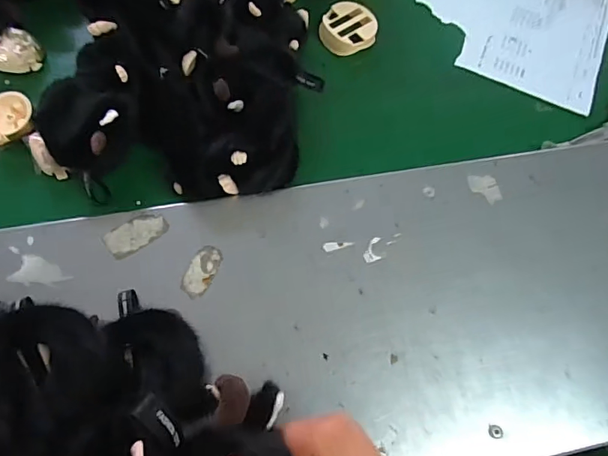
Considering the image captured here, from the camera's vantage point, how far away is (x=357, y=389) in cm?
31.9

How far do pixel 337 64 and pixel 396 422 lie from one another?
34.3 cm

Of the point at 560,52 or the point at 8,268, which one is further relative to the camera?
the point at 560,52

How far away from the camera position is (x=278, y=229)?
0.360 metres

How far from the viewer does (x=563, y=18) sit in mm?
519

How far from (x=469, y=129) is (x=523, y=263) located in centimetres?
15.2

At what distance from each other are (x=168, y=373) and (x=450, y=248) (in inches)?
9.37

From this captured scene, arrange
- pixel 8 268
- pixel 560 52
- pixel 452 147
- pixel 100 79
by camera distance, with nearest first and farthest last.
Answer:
pixel 8 268
pixel 100 79
pixel 452 147
pixel 560 52

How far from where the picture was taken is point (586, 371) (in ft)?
1.114

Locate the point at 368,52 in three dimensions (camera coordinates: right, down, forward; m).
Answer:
(0.067, -0.185, 0.479)

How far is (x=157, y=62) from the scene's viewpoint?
37.9 centimetres

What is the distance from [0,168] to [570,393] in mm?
501

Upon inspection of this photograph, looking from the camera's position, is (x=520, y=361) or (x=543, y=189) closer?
(x=520, y=361)

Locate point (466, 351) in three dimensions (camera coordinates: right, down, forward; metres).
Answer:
(0.122, 0.093, 0.337)

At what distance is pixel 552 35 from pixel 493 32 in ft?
0.226

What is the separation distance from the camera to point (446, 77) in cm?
47.6

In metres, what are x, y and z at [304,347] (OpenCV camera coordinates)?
(0.000, 0.089, 0.326)

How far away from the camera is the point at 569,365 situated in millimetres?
342

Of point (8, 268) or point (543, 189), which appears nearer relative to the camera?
point (8, 268)

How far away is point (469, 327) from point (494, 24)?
351 mm

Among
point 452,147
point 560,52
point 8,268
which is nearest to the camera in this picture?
point 8,268

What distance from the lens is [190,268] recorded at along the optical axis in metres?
0.340

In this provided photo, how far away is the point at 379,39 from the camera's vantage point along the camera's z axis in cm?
48.3
